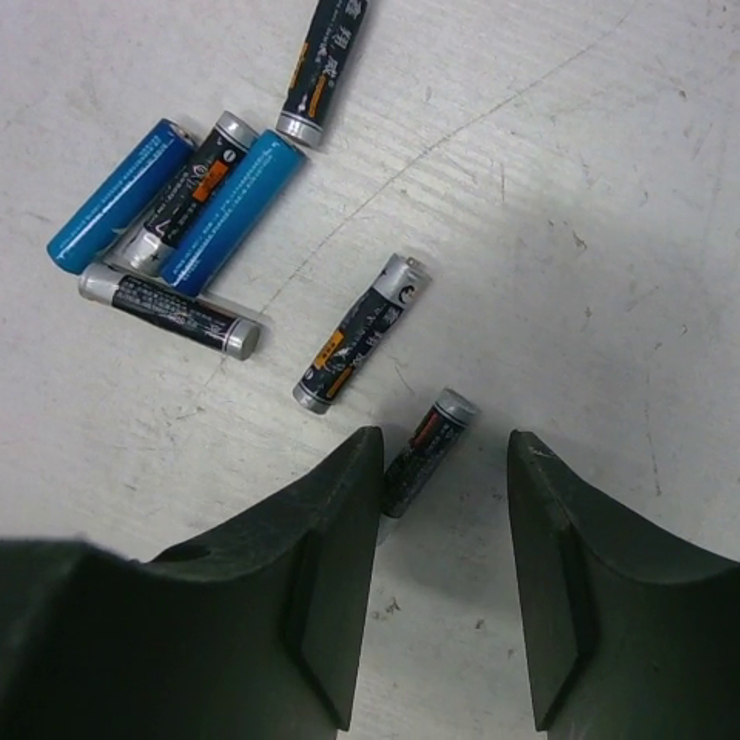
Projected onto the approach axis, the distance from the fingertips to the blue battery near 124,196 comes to 37mm.
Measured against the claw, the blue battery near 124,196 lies left.
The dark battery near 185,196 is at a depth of 138mm.
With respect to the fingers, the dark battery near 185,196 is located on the left.
